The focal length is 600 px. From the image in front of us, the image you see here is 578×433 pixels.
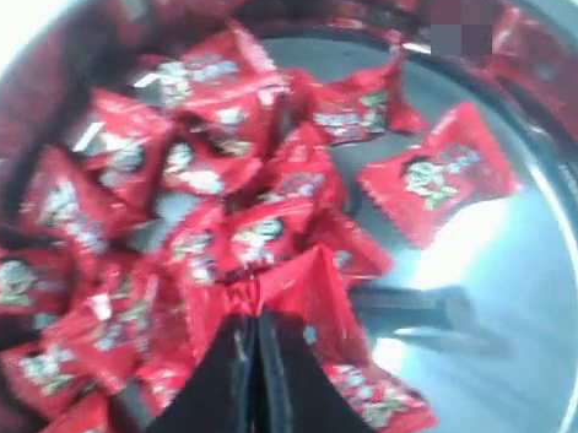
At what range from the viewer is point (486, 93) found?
0.19m

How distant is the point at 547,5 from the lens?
0.523 ft

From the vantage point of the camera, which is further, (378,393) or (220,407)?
(378,393)

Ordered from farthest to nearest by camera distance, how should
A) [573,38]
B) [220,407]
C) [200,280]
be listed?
[200,280] → [573,38] → [220,407]

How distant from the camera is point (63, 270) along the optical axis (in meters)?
0.19

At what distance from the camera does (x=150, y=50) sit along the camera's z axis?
0.631 ft

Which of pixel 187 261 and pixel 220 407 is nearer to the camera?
pixel 220 407

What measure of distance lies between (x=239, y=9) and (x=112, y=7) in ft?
0.13

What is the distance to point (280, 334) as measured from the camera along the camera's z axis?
105 millimetres

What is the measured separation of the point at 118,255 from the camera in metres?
0.19

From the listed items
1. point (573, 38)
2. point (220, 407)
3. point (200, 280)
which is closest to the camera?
point (220, 407)

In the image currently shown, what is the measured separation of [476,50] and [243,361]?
0.442 feet

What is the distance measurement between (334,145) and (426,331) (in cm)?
6.8

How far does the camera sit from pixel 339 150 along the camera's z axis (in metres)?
0.19

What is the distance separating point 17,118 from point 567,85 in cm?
16.2

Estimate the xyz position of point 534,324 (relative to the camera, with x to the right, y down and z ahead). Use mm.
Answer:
(78, 34, 199)

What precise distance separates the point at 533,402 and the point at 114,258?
14.2 cm

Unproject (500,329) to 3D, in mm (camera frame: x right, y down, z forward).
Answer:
(67, 36, 200)

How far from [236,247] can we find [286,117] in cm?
4.2

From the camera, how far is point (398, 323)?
201 millimetres

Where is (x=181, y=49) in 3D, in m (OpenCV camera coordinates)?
(-0.034, -0.053, 0.190)

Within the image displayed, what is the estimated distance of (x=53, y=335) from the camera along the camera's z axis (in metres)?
0.19
